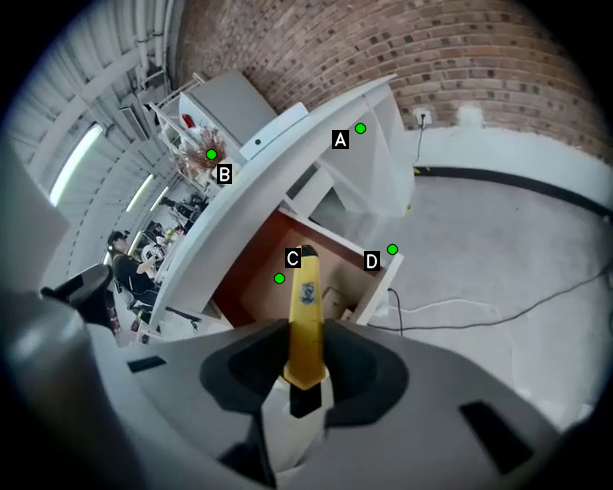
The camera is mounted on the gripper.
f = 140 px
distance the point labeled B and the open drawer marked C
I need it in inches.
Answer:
20.9
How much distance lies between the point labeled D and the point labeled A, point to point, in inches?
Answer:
25.3
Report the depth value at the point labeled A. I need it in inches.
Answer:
19.7
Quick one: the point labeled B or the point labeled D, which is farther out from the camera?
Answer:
point labeled D
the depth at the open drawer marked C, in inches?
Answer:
16.1
